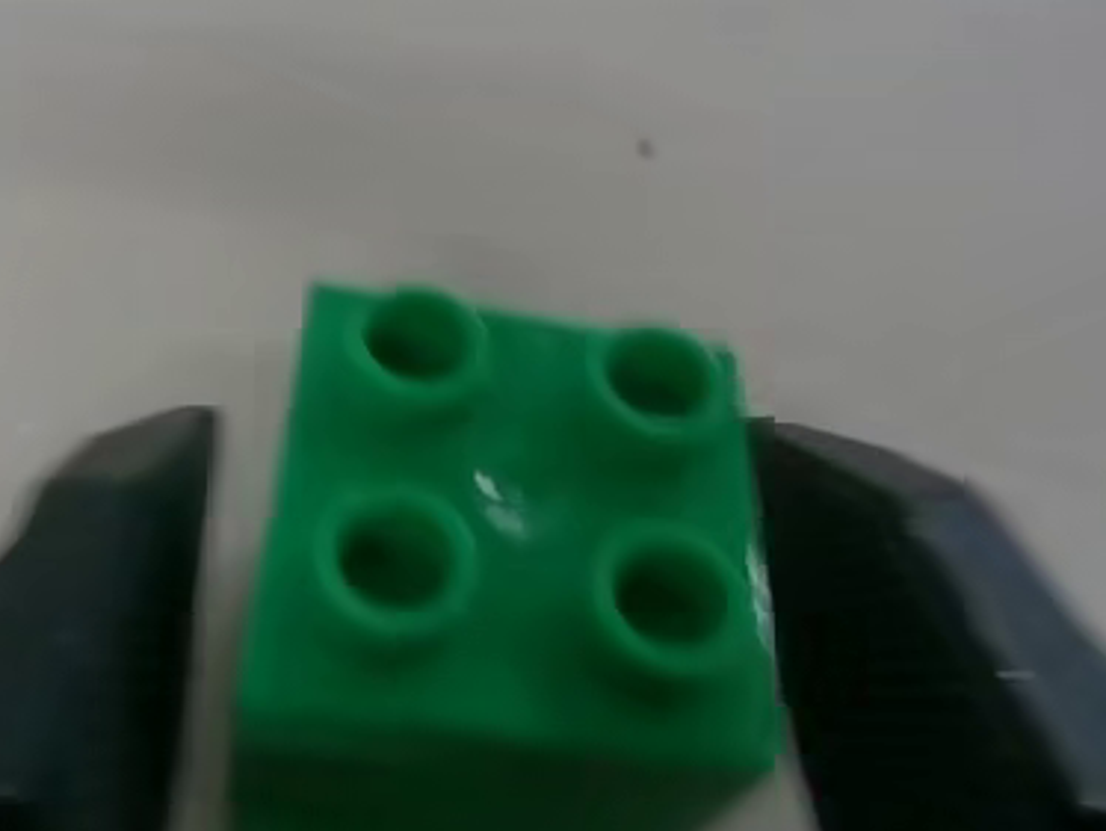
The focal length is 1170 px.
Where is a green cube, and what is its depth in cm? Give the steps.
Location: (510, 687)
Edge pixels: (261, 568), (771, 641)
Size in pixels = sqrt((771 - 261)^2 + (641 - 568)^2) = 515 px
Physical size ≈ 3.4 cm
Distance = focal length * physical size / size in pixels = 1170 * 3.4 / 515 = 7.7 cm
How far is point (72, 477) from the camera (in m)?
0.088
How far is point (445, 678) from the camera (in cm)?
7.3
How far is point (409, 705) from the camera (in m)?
0.072
